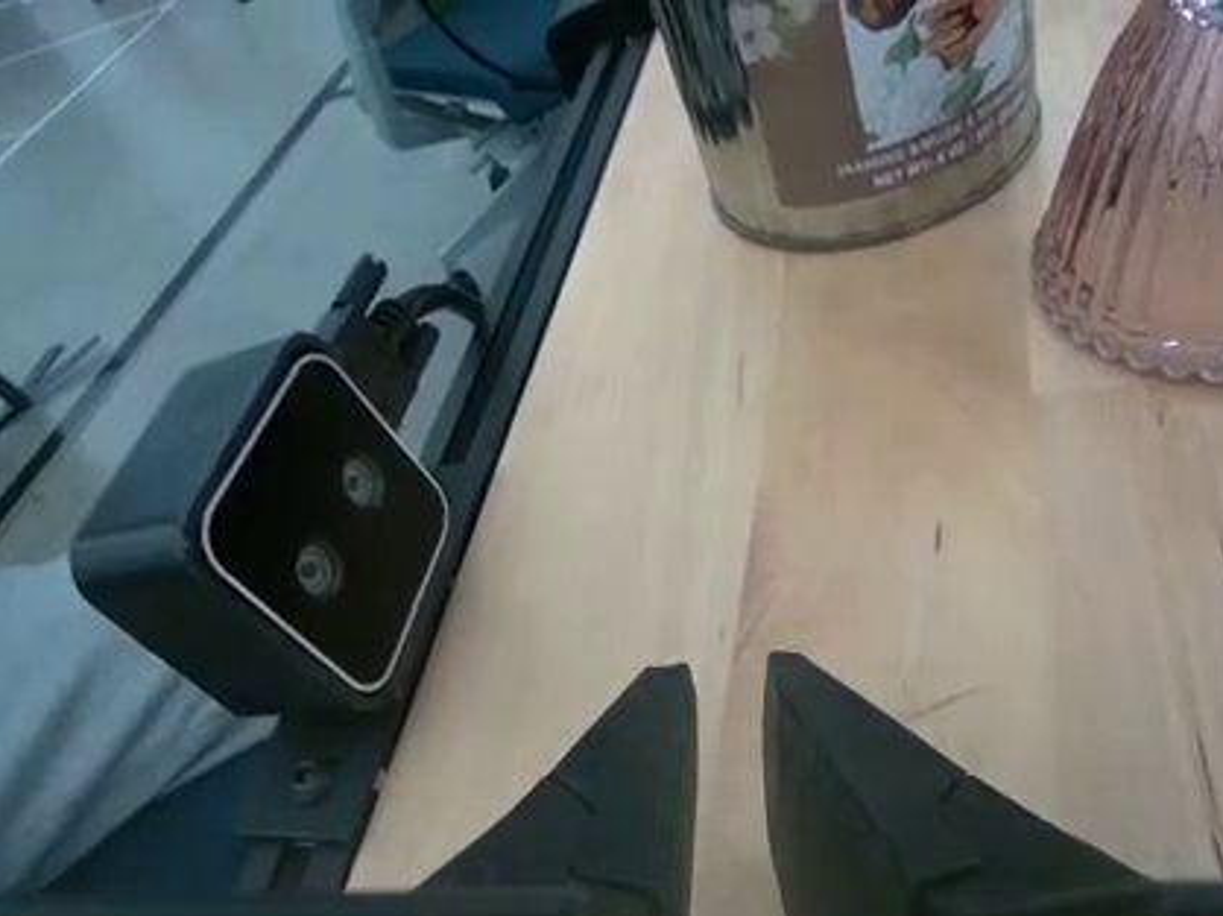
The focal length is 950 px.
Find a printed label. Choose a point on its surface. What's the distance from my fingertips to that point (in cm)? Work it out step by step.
Where the fingertips would meet: at (733, 691), depth ≈ 10.9 cm
Printed label: at (890, 77), depth ≈ 18.1 cm
Forward = object depth − fingertip depth = 18.1 − 10.9 = 7.2 cm
Right of the fingertips ≈ 3.7 cm
Down from the fingertips ≈ -10.5 cm
Total distance = √(forward² + right² + down²) = √(7.2² + 3.7² + (-10.5)²) = 13.3 cm
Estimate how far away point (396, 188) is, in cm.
212.9
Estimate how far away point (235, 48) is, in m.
3.316
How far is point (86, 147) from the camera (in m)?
3.139
